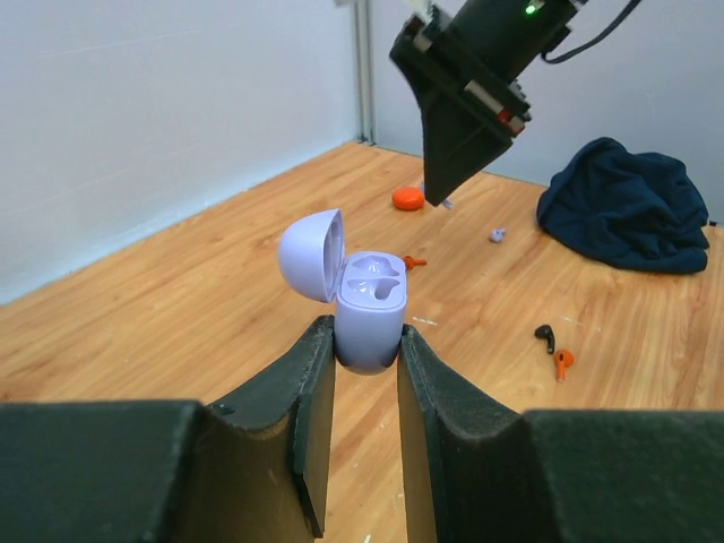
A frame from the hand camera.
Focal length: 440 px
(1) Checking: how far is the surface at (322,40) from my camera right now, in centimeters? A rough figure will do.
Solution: ~80 cm.
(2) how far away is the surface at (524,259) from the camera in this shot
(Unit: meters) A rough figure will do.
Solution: ~0.54 m.
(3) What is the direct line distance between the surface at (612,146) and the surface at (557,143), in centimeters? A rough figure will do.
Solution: ~20 cm.
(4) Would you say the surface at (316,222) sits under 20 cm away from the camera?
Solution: Yep.
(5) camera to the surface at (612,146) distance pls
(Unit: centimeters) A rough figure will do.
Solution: ~55 cm.
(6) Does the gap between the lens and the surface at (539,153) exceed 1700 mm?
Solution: Nope.
